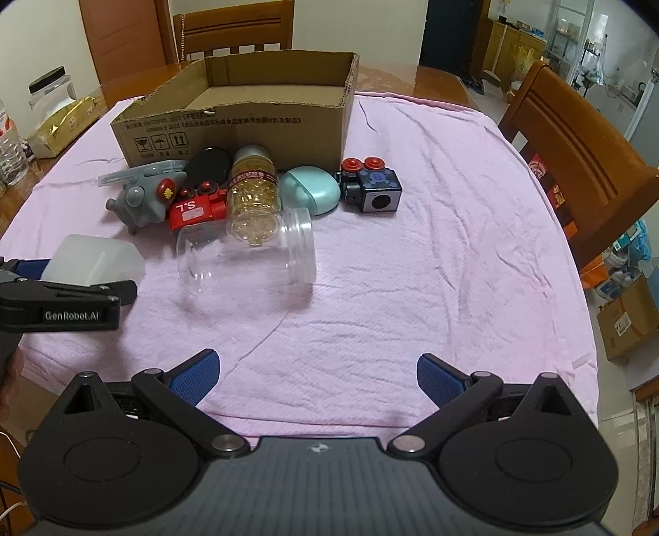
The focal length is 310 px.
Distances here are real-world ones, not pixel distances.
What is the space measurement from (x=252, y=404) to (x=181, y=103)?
41.8 centimetres

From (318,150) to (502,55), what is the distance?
3762mm

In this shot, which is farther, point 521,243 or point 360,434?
point 521,243

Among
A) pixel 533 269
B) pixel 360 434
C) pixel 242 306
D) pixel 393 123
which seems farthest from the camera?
pixel 393 123

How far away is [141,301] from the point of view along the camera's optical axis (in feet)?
0.700

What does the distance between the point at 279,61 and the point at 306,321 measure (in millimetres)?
417

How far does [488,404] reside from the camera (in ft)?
0.238

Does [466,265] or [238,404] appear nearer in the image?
[238,404]

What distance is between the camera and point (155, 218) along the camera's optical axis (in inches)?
8.40

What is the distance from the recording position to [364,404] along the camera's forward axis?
0.581ft

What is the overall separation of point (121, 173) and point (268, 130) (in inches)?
5.87

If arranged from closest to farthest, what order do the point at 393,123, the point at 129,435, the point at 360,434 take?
1. the point at 129,435
2. the point at 360,434
3. the point at 393,123

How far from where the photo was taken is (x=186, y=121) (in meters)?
0.244

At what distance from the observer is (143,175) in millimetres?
215

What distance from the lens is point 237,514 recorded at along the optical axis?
37mm

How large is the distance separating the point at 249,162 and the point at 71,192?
282 millimetres

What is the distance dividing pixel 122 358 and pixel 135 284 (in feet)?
0.192

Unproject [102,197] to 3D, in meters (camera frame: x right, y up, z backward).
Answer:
(-0.257, 0.101, -0.285)

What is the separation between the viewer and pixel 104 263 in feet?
0.594

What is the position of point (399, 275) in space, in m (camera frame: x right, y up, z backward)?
(0.060, 0.006, -0.230)

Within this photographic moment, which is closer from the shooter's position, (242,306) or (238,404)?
(238,404)

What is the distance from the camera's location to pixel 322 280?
0.227m

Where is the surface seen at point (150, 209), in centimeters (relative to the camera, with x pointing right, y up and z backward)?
(-13.3, 5.7, -21.0)
